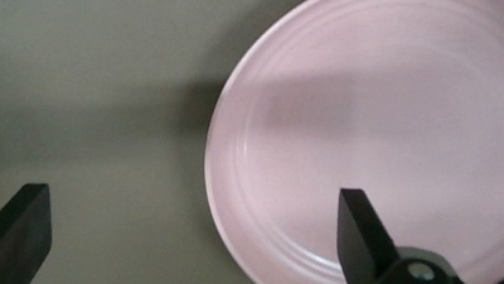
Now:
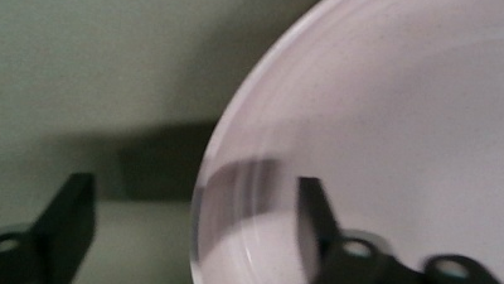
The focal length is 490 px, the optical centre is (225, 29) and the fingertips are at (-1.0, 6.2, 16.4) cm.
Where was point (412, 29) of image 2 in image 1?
[338, 39]
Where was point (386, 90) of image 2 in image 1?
[324, 76]
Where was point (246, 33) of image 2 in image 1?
[242, 34]
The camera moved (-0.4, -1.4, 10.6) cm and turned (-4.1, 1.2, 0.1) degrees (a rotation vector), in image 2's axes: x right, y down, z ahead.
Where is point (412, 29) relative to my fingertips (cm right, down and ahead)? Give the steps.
In image 1: (338, 39)
Lens distortion: small
Without the rotation = (338, 39) rotated by (4.1, -1.2, -0.1) degrees = (327, 4)
Disparity in x = 327 - 412 = -85 px
Pixels from centre = 327 - 225 = 102 px
Depth = (focal length * move right - pixels from centre * move ahead) / disparity = (490 * (-0.4) - 102 * 10.6) / (-85) = (-196 - 1081.2) / (-85) = -1277.2 / (-85) = 15.0 cm
Right of the camera = (x - centre x) * depth / focal length = (412 - 225) * 15.0 / 490 = 5.7 cm
Down from the camera = (y - centre y) * depth / focal length = (29 - 29) * 15.0 / 490 = 0.0 cm
From the fingertips = (right, down, depth) - fingertips = (5.7, 0.0, 15.0) - (-1.0, 6.2, 16.4) = (6.7, -6.2, -1.4) cm
Would the fingertips close on that exact spot? no
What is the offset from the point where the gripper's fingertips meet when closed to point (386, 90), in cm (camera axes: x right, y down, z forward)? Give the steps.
In image 1: (324, 76)
Lens distortion: small
Without the rotation = (324, 76) rotated by (4.1, -1.2, -0.1) degrees = (313, 41)
Disparity in x = 313 - 386 = -73 px
Pixels from centre = 313 - 225 = 88 px
Depth = (focal length * move right - pixels from centre * move ahead) / disparity = (490 * (-0.4) - 88 * 10.6) / (-73) = (-196 - 932.8) / (-73) = -1128.8 / (-73) = 15.5 cm
Right of the camera = (x - centre x) * depth / focal length = (386 - 225) * 15.5 / 490 = 5.1 cm
Down from the camera = (y - centre y) * depth / focal length = (90 - 29) * 15.5 / 490 = 1.9 cm
From the fingertips = (right, down, depth) - fingertips = (5.1, 1.9, 15.5) - (-1.0, 6.2, 16.4) = (6.1, -4.3, -0.9) cm
Would the fingertips close on that exact spot? no
